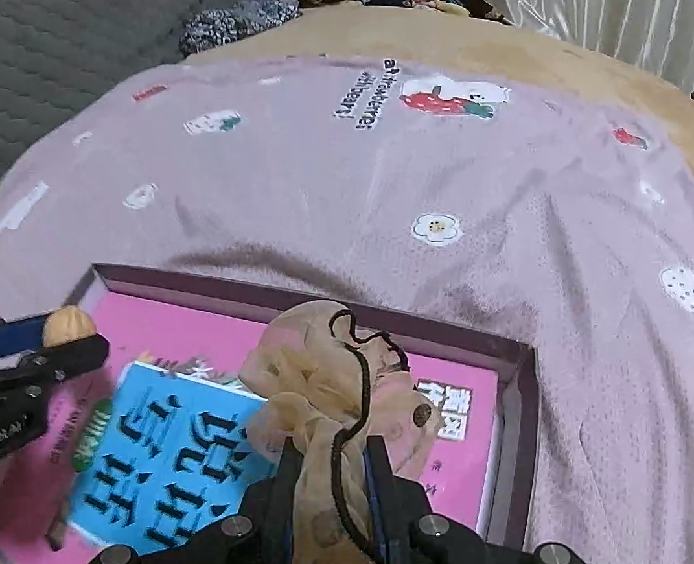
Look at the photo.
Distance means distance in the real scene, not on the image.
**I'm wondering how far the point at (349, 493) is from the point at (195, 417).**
14.9 centimeters

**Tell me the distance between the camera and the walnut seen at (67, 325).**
17.3 centimeters

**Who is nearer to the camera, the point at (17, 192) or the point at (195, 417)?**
the point at (195, 417)

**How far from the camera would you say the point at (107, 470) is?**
18.1 centimeters

